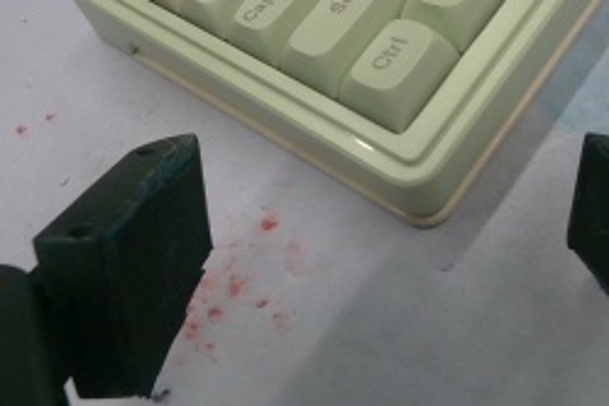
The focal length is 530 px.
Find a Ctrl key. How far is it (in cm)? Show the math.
Pixel: (407, 62)
Endpoints: (365, 117), (429, 30)
Apparent span = sqrt((429 - 365)^2 + (117 - 30)^2) = 108 px
Real span ≈ 2.2 cm
Depth = focal length * real span / apparent span = 530 * 2.2 / 108 = 10.8 cm
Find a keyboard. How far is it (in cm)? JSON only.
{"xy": [368, 28], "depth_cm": 11.9}
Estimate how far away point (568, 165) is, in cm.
12.1
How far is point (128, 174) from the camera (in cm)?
8.8
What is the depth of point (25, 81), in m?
0.196
